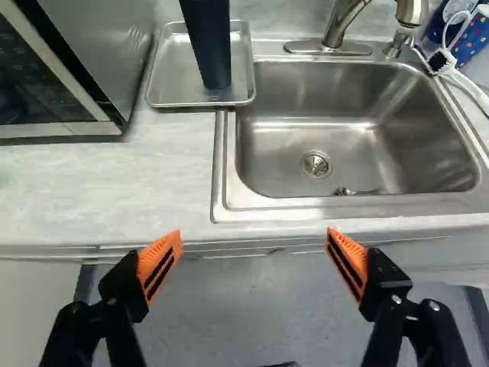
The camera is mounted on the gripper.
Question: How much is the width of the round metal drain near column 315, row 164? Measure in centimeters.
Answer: 10.0cm or so.

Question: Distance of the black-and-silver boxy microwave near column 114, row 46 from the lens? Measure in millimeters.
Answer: It's roughly 318mm from the lens.

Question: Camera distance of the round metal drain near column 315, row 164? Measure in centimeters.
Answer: 59.3cm.

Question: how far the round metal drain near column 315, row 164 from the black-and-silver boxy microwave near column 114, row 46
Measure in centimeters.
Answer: Close to 55.9cm.

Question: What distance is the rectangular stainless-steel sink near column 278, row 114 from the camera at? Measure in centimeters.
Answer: Around 63.7cm.

